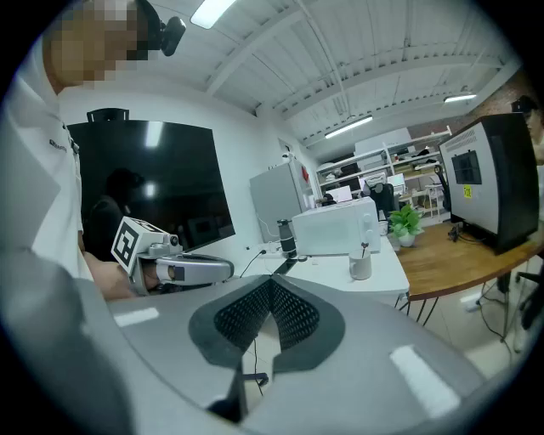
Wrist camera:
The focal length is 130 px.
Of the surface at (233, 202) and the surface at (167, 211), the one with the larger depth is the surface at (233, 202).
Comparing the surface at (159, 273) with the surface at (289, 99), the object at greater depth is the surface at (289, 99).
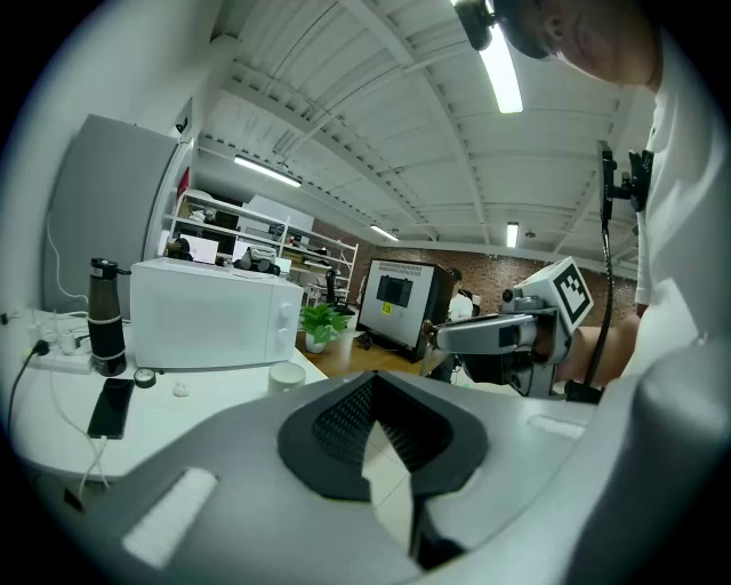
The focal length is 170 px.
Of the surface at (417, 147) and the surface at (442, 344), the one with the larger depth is the surface at (417, 147).
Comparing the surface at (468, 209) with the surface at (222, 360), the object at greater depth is the surface at (468, 209).
